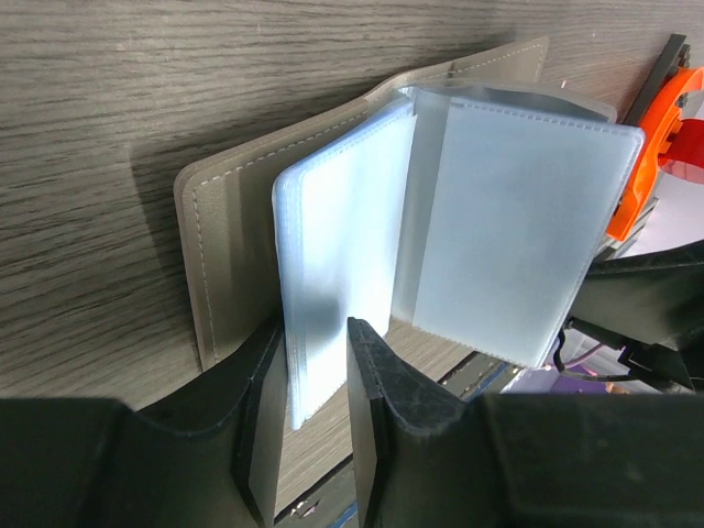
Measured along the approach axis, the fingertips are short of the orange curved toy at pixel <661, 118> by 20.2cm.
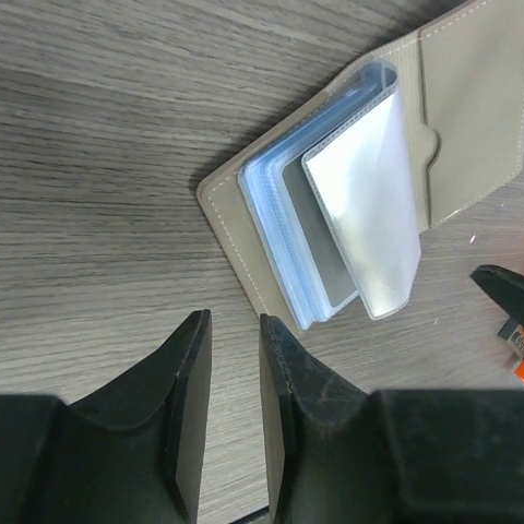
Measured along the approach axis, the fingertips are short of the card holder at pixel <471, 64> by 10.0cm.
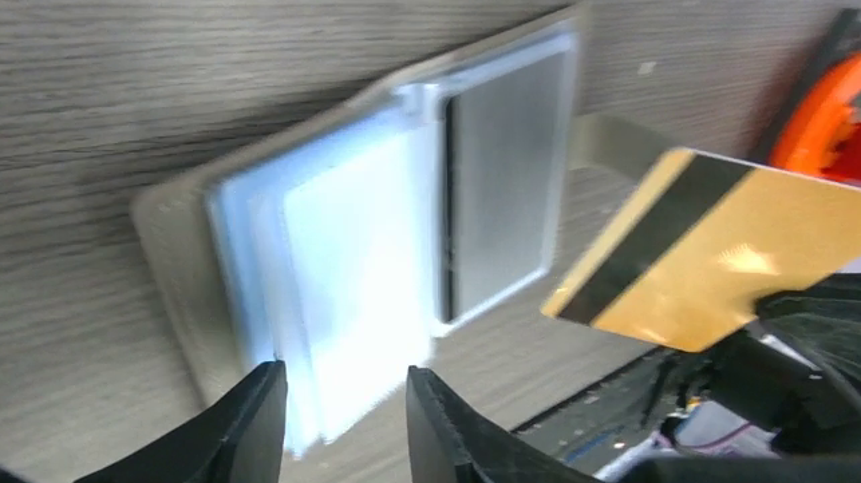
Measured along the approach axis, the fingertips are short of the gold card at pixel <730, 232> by 2.0cm.
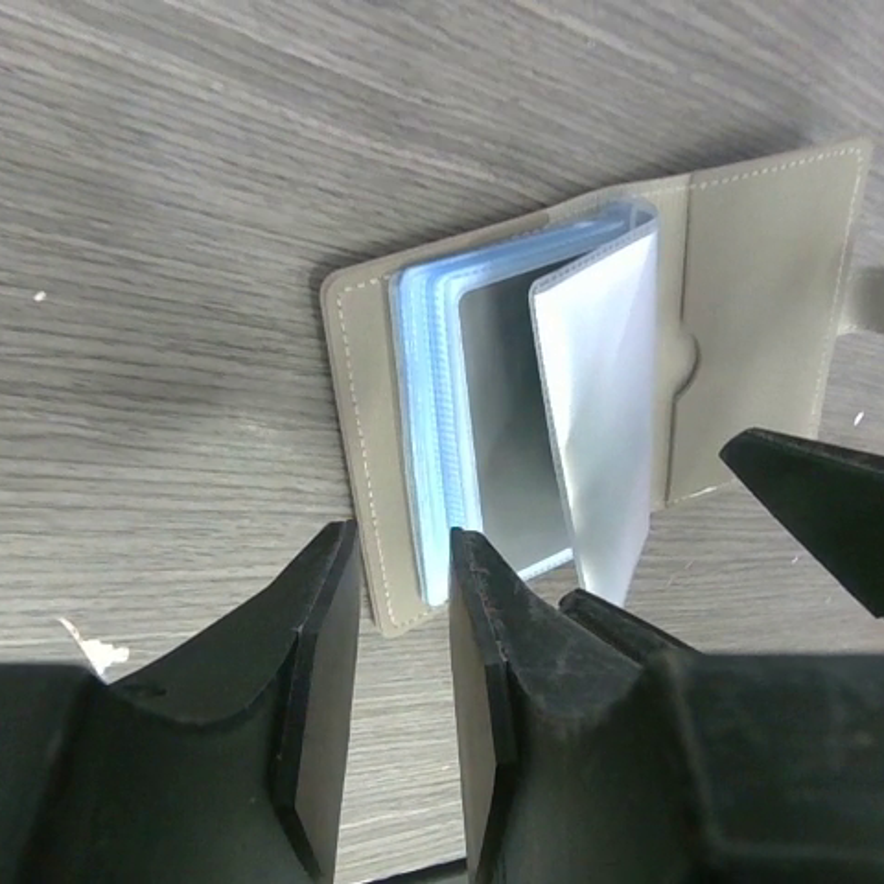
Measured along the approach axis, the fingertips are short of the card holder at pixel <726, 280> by 10.2cm.
